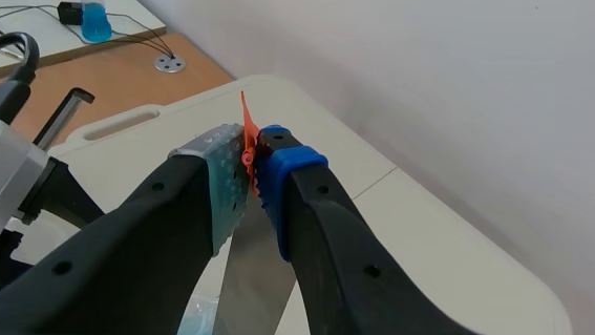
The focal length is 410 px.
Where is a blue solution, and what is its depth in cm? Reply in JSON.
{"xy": [96, 28], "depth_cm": 98.4}
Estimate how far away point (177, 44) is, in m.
1.070
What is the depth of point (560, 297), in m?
0.628
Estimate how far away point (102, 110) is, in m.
0.853
